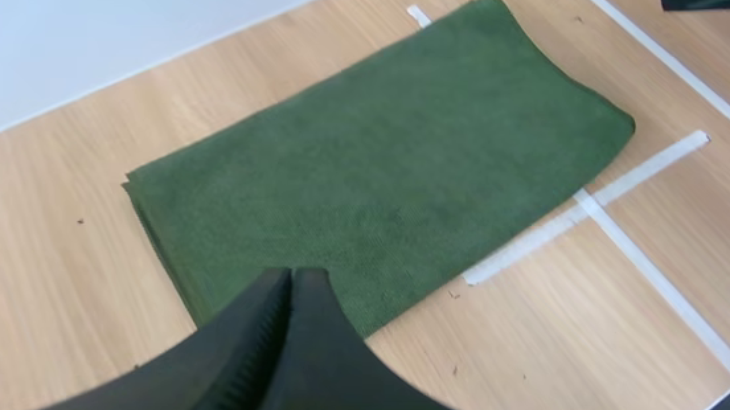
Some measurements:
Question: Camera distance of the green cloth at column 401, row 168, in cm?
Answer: Approximately 39.6 cm.

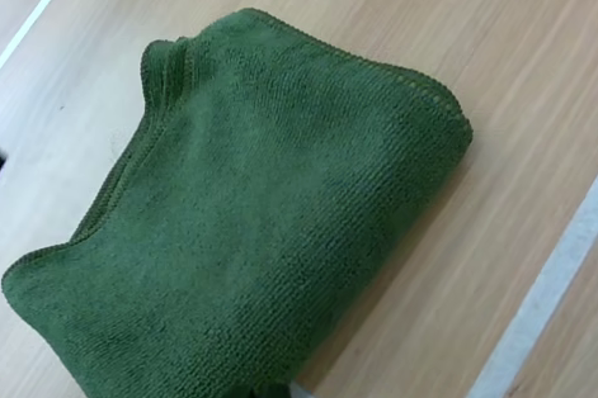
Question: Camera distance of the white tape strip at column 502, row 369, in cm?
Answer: Approximately 19.6 cm.

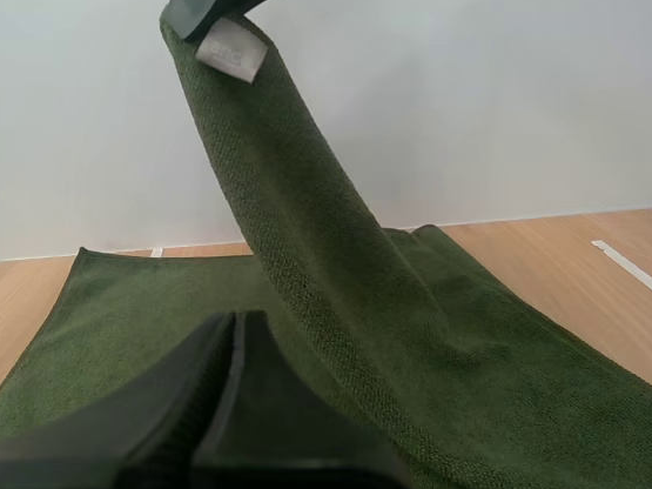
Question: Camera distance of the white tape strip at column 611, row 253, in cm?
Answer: Approximately 42.1 cm.

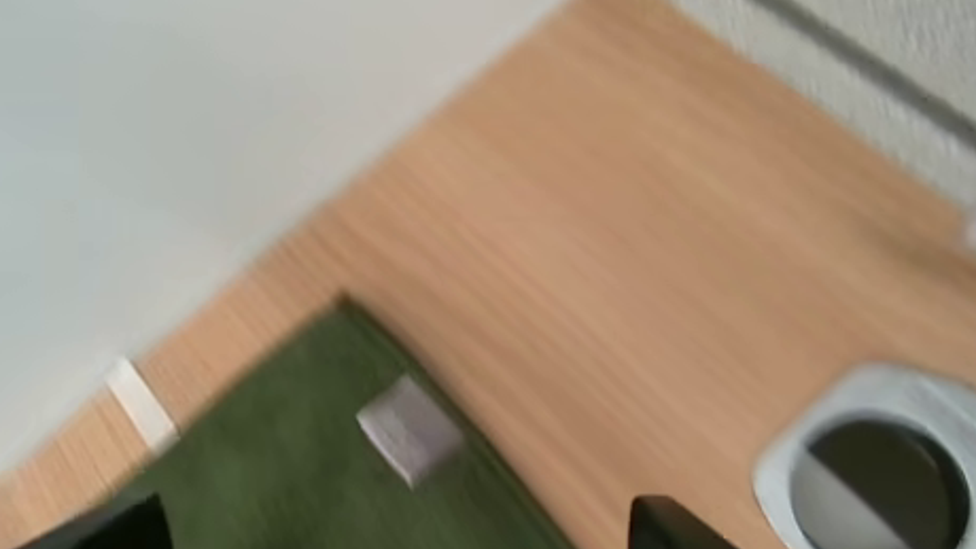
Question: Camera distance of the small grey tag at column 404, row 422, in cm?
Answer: Approximately 31.3 cm.

